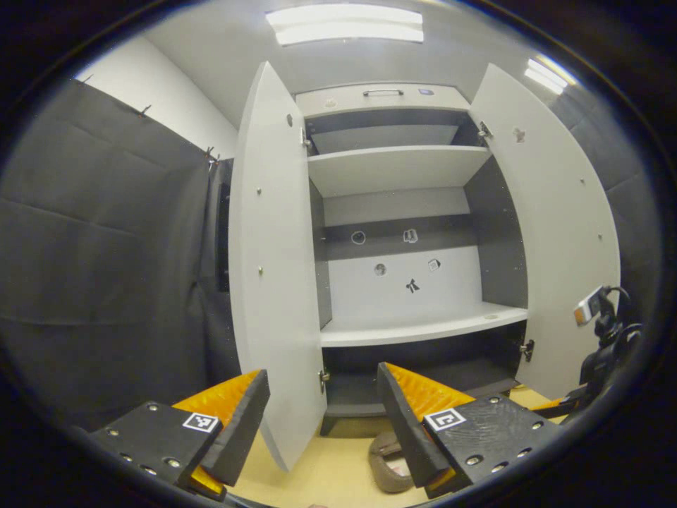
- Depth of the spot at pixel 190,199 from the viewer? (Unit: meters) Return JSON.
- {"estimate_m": 0.88}
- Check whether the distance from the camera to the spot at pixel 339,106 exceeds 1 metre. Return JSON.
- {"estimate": false}
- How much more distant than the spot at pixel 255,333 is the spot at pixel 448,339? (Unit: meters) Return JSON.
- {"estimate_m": 0.39}
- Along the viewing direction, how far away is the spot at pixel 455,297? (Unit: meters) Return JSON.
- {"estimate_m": 0.62}
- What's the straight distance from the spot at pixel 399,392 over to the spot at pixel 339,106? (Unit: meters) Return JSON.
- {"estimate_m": 0.74}
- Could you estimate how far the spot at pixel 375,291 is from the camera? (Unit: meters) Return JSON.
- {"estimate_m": 0.67}
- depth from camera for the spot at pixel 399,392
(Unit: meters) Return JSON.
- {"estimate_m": 0.10}
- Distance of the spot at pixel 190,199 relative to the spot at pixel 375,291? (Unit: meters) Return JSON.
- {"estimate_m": 0.94}
